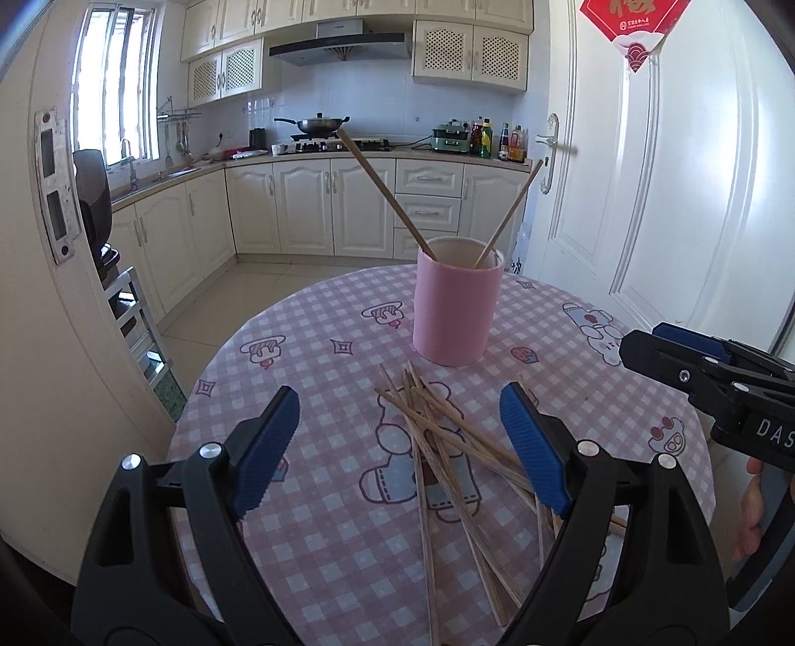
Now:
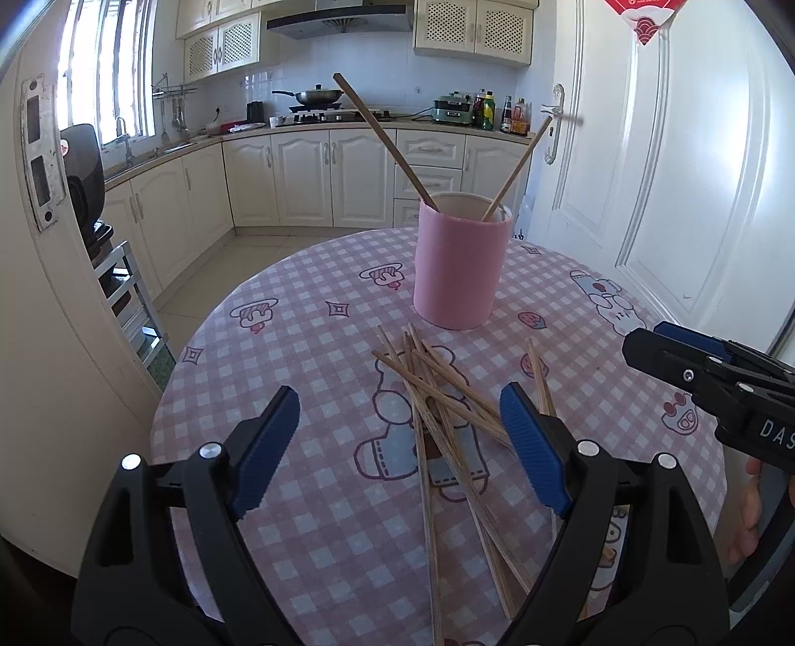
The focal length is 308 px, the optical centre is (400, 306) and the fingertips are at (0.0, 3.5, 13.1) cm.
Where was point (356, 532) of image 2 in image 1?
[361, 550]
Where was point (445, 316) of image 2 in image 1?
[442, 354]
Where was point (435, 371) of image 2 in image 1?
[432, 406]
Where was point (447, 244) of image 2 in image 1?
[443, 289]
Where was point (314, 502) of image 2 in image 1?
[323, 523]
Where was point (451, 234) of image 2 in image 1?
[447, 280]
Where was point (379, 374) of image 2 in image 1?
[381, 408]
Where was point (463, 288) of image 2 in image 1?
[458, 329]
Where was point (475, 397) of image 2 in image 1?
[469, 429]
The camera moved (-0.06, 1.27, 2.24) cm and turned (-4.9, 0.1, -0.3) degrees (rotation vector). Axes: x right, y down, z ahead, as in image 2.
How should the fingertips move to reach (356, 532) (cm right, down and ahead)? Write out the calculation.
Match in image 1: (361, 550)
Lens distortion: too large to triangulate
Depth ~ 13.9 cm
Right of the camera ~ -2.5 cm
Down from the camera ~ 13.0 cm
From the fingertips = (right, down, depth) - fingertips = (-2.5, 13.0, 13.9) - (0.0, 3.5, 13.1) = (-2.5, 9.5, 0.8) cm
Would the fingertips close on that exact spot? no
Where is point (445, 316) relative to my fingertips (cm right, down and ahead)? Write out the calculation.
Match in image 1: (442, 354)
Lens distortion: small
With the camera's turn undone = (442, 354) rotated by (4.9, -0.1, 0.3) degrees = (441, 328)
Disparity in y = 328 - 316 = 12 px
Pixels from centre = 328 - 306 = 22 px
Depth = (focal length * move down - pixels from centre * move ahead) / disparity = (308 * 1.27 - 22 * 2.24) / 12 = (391.16 - 49.28) / 12 = 341.88 / 12 = 28.5 cm
Right of the camera = (x - centre x) * depth / focal length = (445 - 400) * 28.5 / 308 = 4.2 cm
Down from the camera = (y - centre y) * depth / focal length = (316 - 306) * 28.5 / 308 = 0.9 cm
From the fingertips = (right, down, depth) - fingertips = (4.2, 0.9, 28.5) - (0.0, 3.5, 13.1) = (4.2, -2.6, 15.4) cm
Would the fingertips close on that exact spot? no
